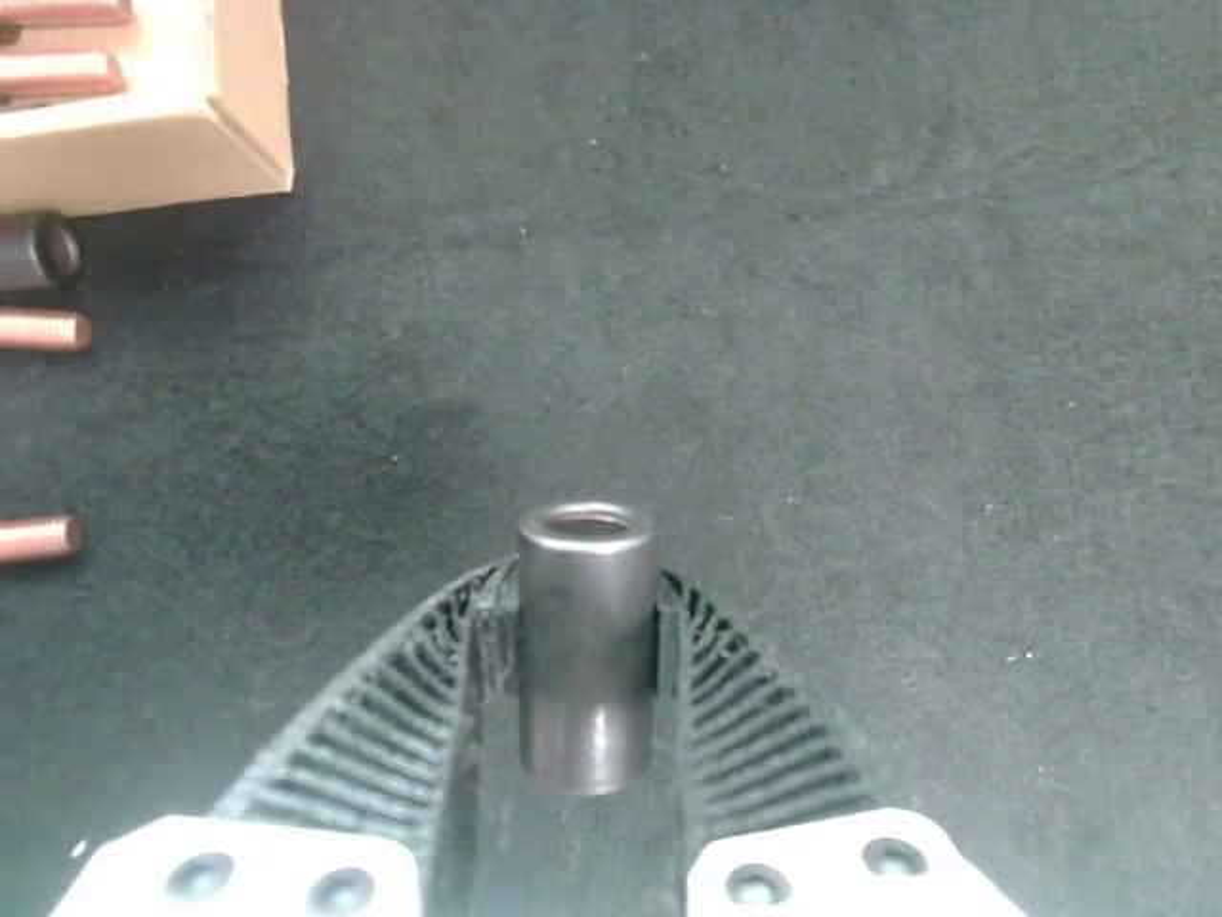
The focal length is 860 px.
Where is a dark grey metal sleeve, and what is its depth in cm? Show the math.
Location: (587, 669)
Edges: (520, 648), (655, 648)
Size in the image = 655 − 520 = 135 px
True size ≈ 1.9 cm
Distance from the camera = focal length × true size / size in the image = 860 × 1.9 / 135 = 12.1 cm
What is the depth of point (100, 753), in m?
0.201
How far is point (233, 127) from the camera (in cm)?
18.6
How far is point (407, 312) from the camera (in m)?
0.209
